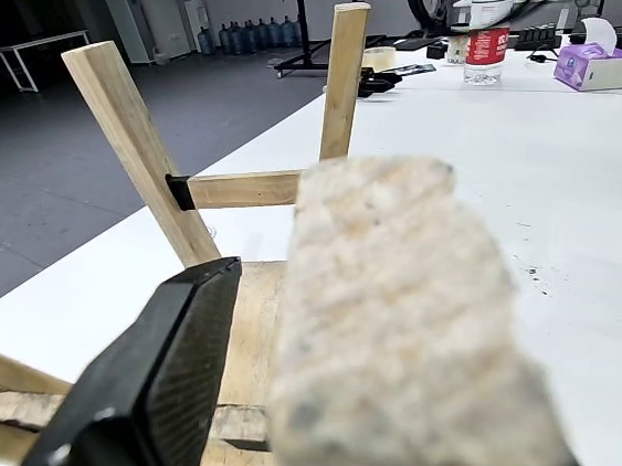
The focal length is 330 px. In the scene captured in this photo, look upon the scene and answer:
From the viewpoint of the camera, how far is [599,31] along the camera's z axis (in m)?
0.689

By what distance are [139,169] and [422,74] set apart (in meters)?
0.938

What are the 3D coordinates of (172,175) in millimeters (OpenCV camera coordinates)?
(-88, -37, 217)

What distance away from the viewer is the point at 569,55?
713mm

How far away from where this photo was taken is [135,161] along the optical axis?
0.195 metres

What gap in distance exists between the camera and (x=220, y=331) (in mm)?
79

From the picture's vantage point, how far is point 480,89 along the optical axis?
799 millimetres

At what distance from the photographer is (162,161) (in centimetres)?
20.8

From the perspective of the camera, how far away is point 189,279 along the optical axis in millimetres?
77

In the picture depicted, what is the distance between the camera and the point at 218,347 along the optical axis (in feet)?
0.251

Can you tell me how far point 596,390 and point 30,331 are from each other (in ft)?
1.670

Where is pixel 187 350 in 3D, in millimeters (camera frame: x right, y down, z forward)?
(-24, 23, 63)

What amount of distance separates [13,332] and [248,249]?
0.257 m

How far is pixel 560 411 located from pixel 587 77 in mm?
724

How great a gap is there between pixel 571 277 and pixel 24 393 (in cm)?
40.3

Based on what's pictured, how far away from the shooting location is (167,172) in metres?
0.211

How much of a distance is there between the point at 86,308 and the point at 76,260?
10.7 cm

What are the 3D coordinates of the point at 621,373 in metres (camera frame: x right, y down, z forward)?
(0.229, 0.104, 0.238)
